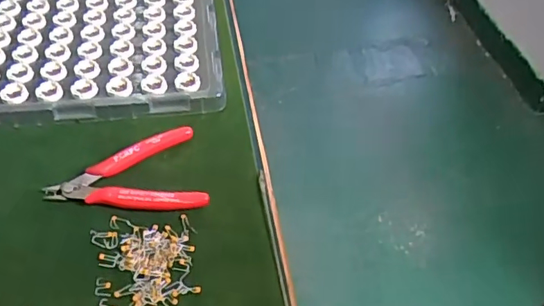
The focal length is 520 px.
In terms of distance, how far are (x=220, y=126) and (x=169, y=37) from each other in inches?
4.74

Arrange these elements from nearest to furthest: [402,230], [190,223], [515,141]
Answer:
[190,223] → [402,230] → [515,141]

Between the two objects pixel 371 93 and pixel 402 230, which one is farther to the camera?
pixel 371 93

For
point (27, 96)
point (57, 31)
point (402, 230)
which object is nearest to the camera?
point (27, 96)

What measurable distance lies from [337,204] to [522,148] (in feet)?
1.865

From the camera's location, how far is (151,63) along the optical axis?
0.485m

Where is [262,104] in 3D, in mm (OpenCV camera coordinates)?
(-30, -145, 1529)

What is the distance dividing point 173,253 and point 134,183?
6.7cm

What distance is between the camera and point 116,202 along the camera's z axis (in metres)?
0.381

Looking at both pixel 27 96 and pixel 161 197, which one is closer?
pixel 161 197

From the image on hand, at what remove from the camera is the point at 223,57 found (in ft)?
1.639

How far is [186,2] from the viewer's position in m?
0.550

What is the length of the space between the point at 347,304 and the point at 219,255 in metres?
0.891

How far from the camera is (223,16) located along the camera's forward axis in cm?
55.2

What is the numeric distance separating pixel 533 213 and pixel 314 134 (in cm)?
63.7

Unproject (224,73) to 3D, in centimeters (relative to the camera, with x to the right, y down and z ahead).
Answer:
(-4.6, -7.5, 48.5)

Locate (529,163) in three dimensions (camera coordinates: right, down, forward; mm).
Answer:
(705, 29, 1496)

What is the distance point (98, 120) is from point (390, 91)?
1.216m

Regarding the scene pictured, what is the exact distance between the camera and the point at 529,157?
4.895 ft

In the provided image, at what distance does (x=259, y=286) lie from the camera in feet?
1.148

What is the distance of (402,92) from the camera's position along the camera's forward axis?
1.544m

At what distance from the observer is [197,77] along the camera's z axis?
47.2 centimetres

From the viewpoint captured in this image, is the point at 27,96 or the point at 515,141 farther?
the point at 515,141
